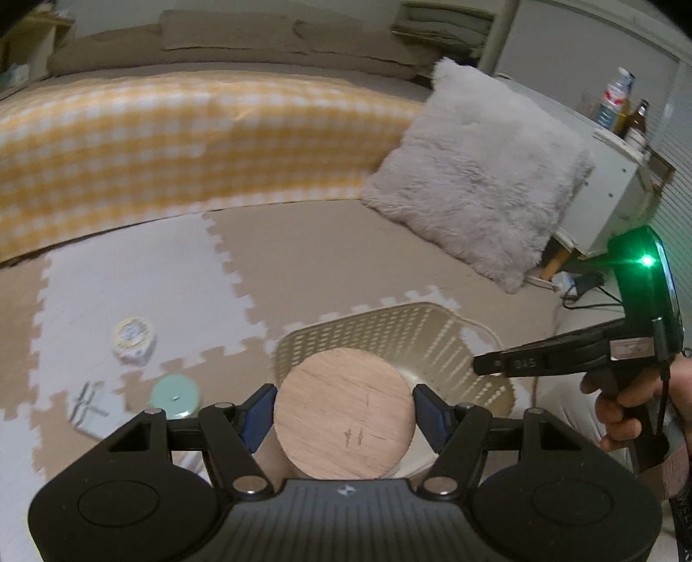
Q1. what's the real distance the mint-green round lid near (176, 396) to the round wooden disc near (344, 412)
Round it.
A1. 20cm

Q2. what's the real distance the beige-and-white foam puzzle mat near (303, 260) to the cream perforated plastic basket near (433, 332)
Round it.
A2. 23cm

Q3. what's the real distance the point at (300, 46) to the point at (206, 82)
Round it.
A3. 128cm

Q4. what's the real distance the point at (453, 282) to the point at (394, 282)
Round it.
A4. 11cm

Q5. what's the real distance the point at (279, 106) to the point at (609, 410)
Round it.
A5. 53cm

Q6. Tell me the distance from the viewpoint to the mint-green round lid near (176, 396). Round it.
A6. 26cm

